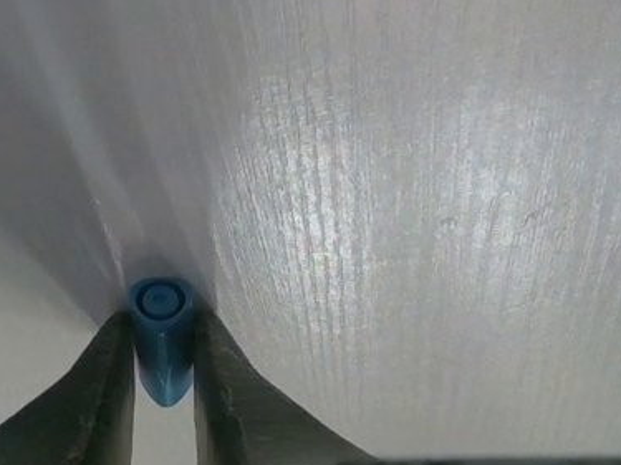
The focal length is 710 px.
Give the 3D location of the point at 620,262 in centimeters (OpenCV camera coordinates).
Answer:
(5.7, 0.6, 14.7)

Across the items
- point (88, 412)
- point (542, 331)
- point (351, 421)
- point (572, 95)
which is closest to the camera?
point (88, 412)

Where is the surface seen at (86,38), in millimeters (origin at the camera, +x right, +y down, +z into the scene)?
(-29, -26, 90)

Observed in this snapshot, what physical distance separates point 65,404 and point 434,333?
9.2cm

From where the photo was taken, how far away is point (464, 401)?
7.45 inches

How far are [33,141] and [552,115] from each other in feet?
0.254

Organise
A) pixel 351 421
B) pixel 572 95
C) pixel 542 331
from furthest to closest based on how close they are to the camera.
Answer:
1. pixel 351 421
2. pixel 542 331
3. pixel 572 95

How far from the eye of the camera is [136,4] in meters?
0.088

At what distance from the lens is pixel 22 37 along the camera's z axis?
8.9cm

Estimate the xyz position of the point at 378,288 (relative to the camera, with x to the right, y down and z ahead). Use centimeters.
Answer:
(1.2, 1.1, 14.5)

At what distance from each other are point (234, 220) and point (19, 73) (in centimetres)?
4.5

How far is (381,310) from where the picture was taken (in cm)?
15.1

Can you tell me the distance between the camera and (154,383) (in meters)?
0.145

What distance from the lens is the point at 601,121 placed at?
0.383 ft

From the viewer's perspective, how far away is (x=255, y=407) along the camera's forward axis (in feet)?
0.302

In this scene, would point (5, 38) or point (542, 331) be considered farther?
point (542, 331)

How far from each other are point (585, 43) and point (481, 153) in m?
0.022

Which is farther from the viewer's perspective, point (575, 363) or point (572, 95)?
point (575, 363)

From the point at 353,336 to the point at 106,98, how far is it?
0.269 ft

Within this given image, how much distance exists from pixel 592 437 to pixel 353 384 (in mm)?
80

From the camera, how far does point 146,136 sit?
4.14 inches

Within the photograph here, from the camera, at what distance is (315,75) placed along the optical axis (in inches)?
3.99

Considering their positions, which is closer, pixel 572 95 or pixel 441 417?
pixel 572 95
